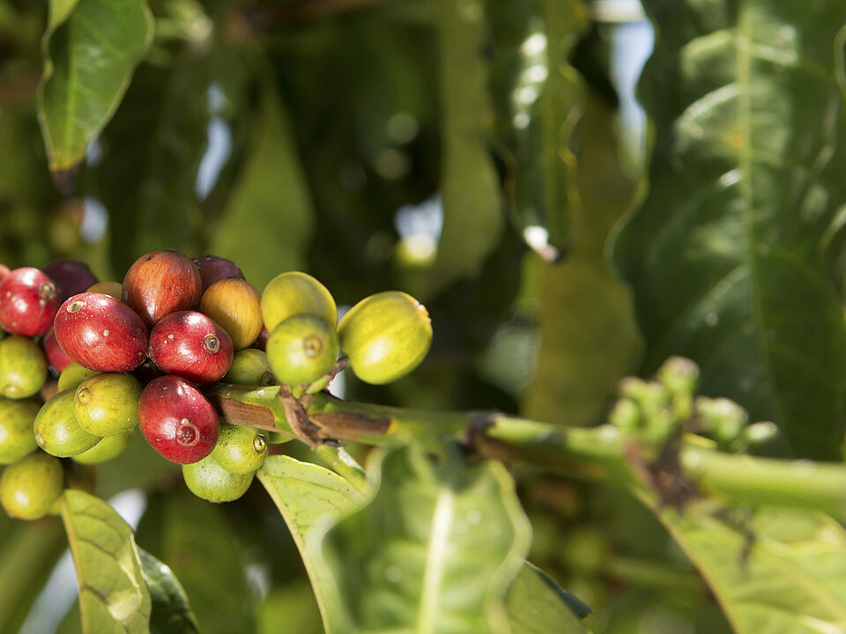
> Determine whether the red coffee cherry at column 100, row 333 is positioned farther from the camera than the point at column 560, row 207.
No
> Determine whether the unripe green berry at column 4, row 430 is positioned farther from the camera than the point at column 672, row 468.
Yes
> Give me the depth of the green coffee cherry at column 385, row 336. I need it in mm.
About 176 millimetres
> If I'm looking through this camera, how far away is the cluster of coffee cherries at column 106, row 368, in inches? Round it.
About 7 inches
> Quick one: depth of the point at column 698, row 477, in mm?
About 162 millimetres
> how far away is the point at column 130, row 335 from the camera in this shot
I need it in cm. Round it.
About 18 centimetres
